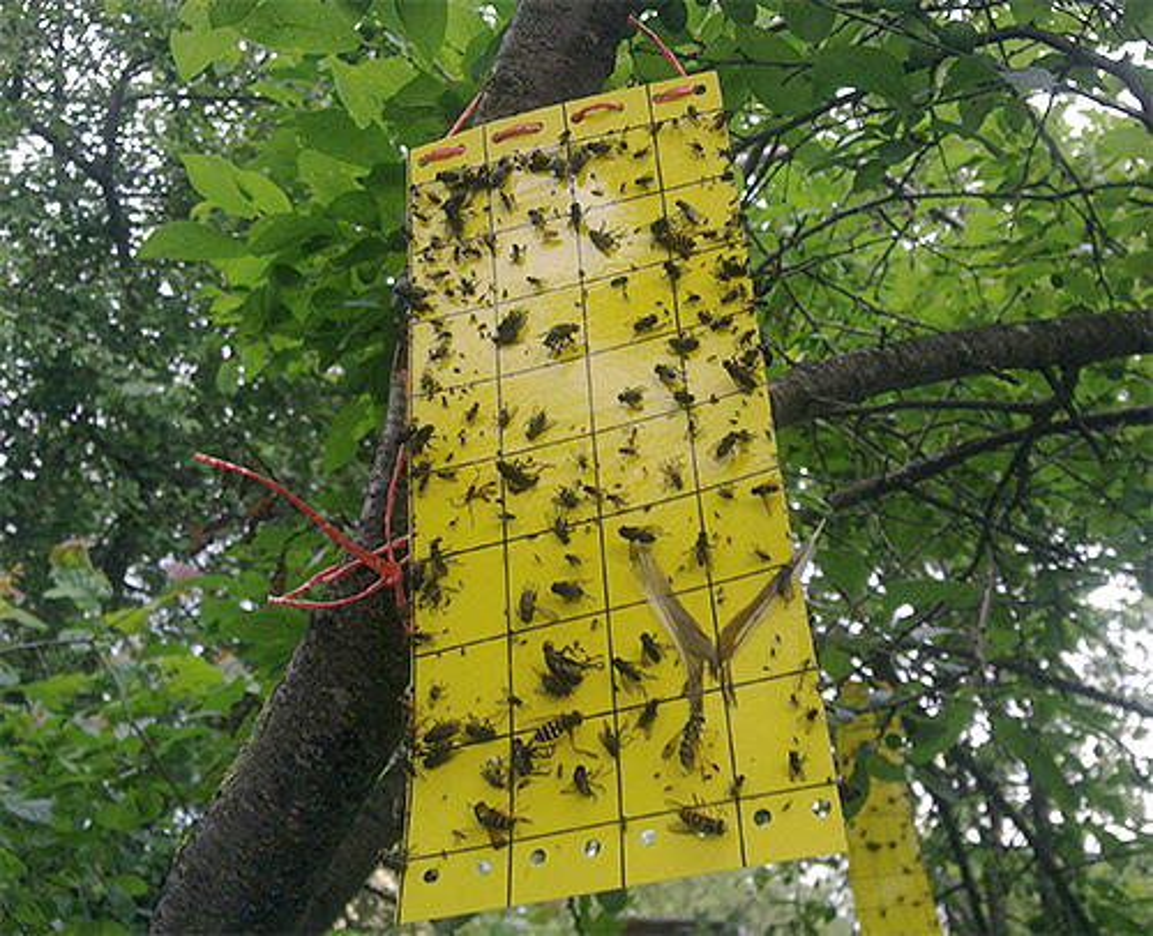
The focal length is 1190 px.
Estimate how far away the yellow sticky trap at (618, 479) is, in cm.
30.1
